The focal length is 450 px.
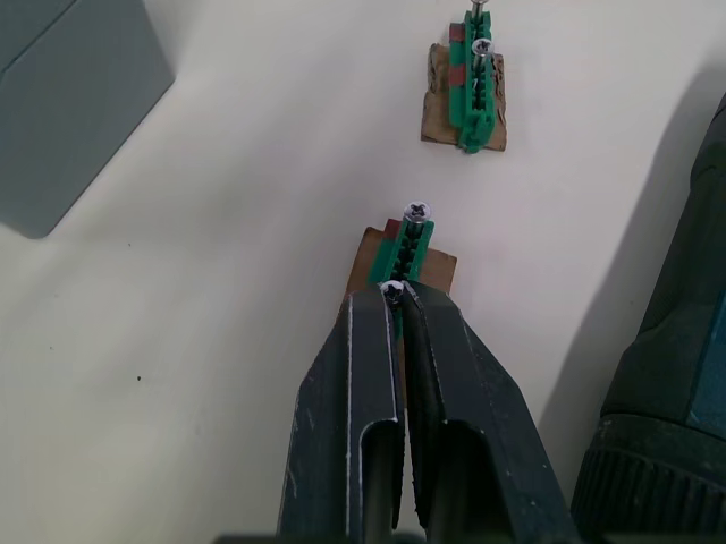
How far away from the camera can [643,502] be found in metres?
0.086

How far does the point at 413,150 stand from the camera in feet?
0.478

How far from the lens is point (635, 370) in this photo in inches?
4.08

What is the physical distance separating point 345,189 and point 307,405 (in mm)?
88

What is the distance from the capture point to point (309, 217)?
136 mm

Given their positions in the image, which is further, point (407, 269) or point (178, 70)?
point (178, 70)

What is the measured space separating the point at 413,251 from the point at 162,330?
0.239 ft

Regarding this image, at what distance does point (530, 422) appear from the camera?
0.063 m

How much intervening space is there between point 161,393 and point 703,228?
0.151 metres

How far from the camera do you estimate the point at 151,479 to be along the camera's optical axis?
11.0 cm

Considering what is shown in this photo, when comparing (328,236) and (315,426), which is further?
(328,236)

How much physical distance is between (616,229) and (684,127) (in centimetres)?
5.3

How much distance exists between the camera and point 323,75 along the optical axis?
15.6 cm

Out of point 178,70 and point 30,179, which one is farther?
point 178,70

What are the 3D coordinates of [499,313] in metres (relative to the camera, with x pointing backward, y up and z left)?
(-0.124, -0.012, -0.037)

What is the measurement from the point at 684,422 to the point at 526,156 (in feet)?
0.295

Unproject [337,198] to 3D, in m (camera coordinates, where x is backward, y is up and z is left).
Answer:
(-0.138, 0.022, 0.009)

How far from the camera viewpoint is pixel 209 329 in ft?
0.405

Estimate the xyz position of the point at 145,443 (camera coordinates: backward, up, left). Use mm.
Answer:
(-112, -45, 57)

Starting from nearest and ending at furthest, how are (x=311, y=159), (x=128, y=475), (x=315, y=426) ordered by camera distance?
(x=315, y=426) → (x=128, y=475) → (x=311, y=159)

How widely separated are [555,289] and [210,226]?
104mm

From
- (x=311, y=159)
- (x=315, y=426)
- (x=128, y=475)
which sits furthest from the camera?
(x=311, y=159)

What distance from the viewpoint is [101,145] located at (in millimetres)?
132
